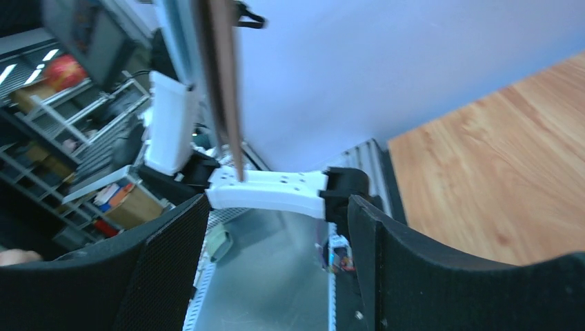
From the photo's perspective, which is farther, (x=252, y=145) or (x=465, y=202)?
(x=252, y=145)

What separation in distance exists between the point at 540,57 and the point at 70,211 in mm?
5091

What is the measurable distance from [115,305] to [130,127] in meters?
0.563

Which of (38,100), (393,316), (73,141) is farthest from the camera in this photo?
(73,141)

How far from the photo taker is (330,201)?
0.434 meters

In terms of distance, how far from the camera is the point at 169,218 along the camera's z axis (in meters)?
0.110

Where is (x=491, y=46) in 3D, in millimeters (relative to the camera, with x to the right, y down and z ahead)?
(407, -237, 593)

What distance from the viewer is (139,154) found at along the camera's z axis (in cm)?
52.7

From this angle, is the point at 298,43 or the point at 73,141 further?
the point at 73,141

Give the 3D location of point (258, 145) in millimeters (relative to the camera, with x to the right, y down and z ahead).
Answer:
(-85, -50, 801)

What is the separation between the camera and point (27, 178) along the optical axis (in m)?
3.758

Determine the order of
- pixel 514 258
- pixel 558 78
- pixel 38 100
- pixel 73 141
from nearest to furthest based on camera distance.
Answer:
pixel 514 258, pixel 558 78, pixel 38 100, pixel 73 141

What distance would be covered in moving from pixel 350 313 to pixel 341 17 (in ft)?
1.786

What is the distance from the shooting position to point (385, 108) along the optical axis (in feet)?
2.296

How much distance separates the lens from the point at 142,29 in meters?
0.645

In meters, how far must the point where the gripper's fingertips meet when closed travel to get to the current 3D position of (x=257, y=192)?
0.317

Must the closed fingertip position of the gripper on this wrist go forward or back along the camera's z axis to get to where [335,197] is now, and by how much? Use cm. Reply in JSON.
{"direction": "forward", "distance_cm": 27.9}

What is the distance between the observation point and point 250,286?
0.620m

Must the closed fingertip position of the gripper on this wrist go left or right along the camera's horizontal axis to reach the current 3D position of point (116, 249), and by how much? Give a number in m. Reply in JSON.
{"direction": "left", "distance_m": 0.041}

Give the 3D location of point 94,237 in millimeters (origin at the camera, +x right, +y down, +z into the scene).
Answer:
(-2731, 1035, 4119)

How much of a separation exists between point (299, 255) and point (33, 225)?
4.332 metres

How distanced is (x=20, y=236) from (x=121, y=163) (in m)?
4.031

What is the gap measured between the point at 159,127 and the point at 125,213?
12.884ft

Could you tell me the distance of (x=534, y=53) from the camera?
1.932 ft

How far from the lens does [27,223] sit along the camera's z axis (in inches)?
138.21

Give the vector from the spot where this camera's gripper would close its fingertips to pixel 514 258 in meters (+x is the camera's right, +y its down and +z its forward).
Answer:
(0.286, 0.098, 0.216)

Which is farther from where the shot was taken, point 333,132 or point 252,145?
point 252,145
